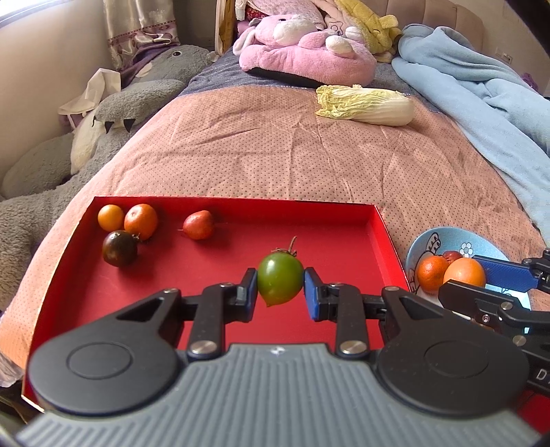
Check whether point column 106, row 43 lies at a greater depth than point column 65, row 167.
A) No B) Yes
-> B
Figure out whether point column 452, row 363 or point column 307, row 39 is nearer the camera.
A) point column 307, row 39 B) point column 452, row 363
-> B
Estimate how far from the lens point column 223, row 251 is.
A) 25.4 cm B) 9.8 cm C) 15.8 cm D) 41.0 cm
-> A
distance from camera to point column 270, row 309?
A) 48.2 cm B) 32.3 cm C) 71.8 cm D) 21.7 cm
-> D
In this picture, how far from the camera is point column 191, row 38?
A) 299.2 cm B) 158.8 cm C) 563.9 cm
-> B
